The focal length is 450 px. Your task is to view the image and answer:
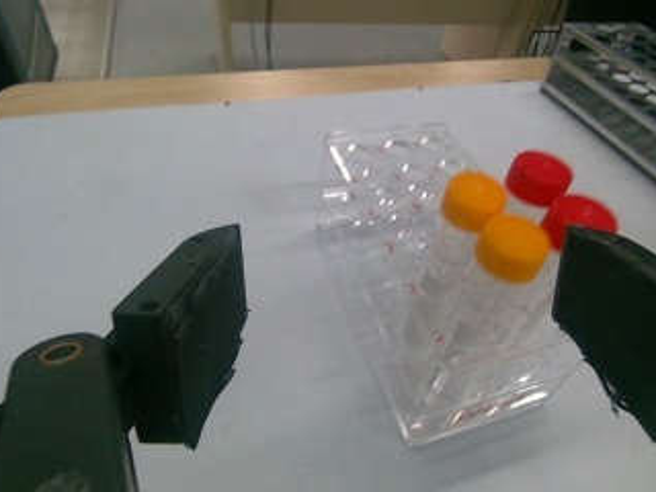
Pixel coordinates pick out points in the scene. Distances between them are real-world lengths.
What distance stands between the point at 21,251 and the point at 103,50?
2073mm

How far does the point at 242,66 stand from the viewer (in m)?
1.59

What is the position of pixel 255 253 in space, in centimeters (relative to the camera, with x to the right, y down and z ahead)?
(-4.5, 0.4, 28.4)

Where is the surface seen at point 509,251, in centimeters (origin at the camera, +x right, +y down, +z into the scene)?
(5.5, 0.2, 13.2)

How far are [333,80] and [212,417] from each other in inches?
15.71

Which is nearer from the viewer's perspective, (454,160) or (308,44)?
(454,160)

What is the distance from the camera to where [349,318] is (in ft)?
0.83

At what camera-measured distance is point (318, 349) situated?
23.8 cm

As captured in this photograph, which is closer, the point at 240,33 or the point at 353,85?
the point at 353,85

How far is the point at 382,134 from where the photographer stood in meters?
0.26

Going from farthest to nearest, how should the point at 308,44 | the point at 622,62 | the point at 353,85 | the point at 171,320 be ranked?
the point at 308,44 → the point at 353,85 → the point at 622,62 → the point at 171,320

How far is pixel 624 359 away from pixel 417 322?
101 millimetres

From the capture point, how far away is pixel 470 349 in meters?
0.16

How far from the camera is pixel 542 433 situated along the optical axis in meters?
0.21

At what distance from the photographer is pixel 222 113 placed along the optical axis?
39.5 centimetres

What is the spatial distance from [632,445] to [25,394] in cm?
25.6

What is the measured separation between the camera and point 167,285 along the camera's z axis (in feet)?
0.24

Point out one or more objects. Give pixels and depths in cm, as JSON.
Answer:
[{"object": "orange caps", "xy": [493, 224], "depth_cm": 14.0}]
